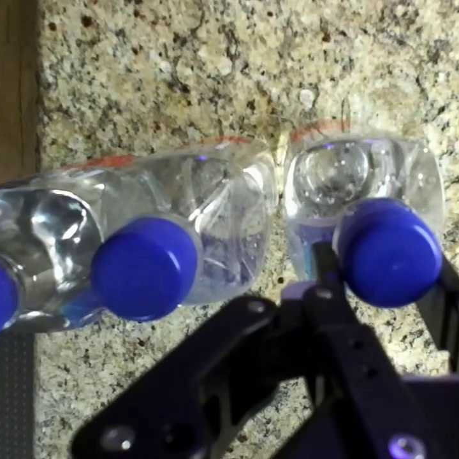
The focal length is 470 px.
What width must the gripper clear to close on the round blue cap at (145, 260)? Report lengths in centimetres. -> 3.2 cm
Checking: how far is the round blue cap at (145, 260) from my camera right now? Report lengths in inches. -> 5.4 in
